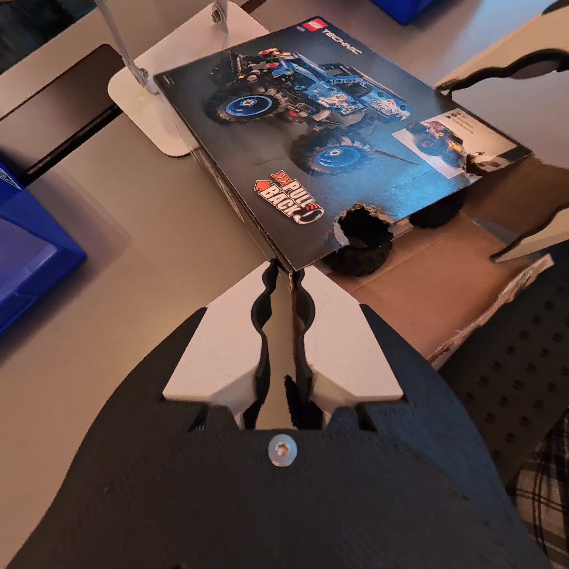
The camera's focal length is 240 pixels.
### The lego box at (308, 138) is how far from the camera?
16.3 cm

### Check which of the grey table at (154, 246) and the surface at (313, 107) is farther from the camera.
the grey table at (154, 246)

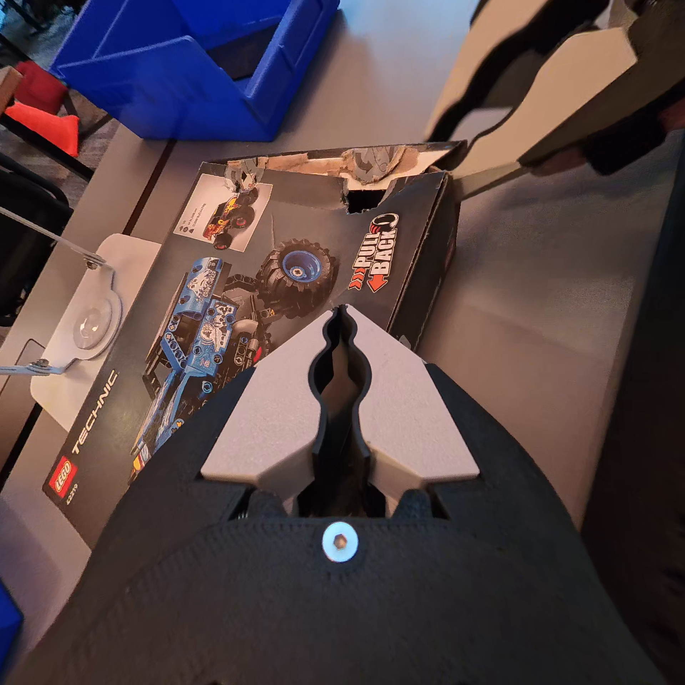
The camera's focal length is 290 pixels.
### The Lego box at (296, 237) is how far from the camera?
17.5 cm

### Check which of the surface at (54, 665) and the blue plastic bin at (167, 74) is farther from the camera.
the blue plastic bin at (167, 74)

